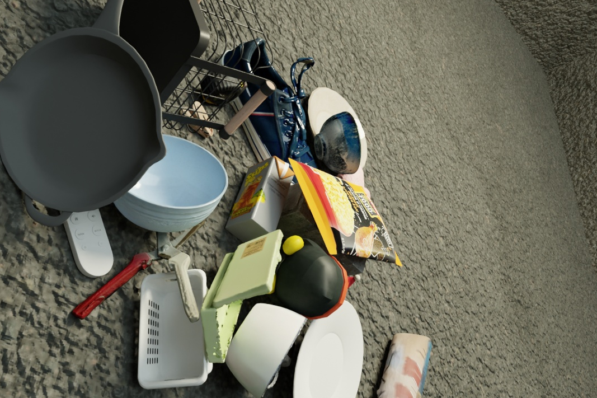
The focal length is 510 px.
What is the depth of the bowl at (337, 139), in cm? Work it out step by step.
Opposite edges: (342, 111), (342, 174)
Actual size ≈ 11.1 cm
Size in pixels = 174 − 111 = 63 px
Depth = focal length × actual size ÷ size in pixels = 510 × 11.1 ÷ 63 = 89.9 cm
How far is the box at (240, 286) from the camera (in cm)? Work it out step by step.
Opposite edges: (278, 229), (208, 360)
Actual size ≈ 18.2 cm
Size in pixels = √((278 − 208)² + (360 − 229)²) = 149 px
Depth = focal length × actual size ÷ size in pixels = 510 × 18.2 ÷ 149 = 62.3 cm
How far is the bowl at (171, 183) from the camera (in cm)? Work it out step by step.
Opposite edges: (205, 149), (146, 229)
Actual size ≈ 12.4 cm
Size in pixels = √((205 − 146)² + (229 − 149)²) = 99 px
Depth = focal length × actual size ÷ size in pixels = 510 × 12.4 ÷ 99 = 63.9 cm
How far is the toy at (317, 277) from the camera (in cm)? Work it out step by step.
Opposite edges: (280, 247), (351, 283)
Actual size ≈ 10.8 cm
Size in pixels = √((351 − 280)² + (283 − 247)²) = 80 px
Depth = focal length × actual size ÷ size in pixels = 510 × 10.8 ÷ 80 = 68.8 cm
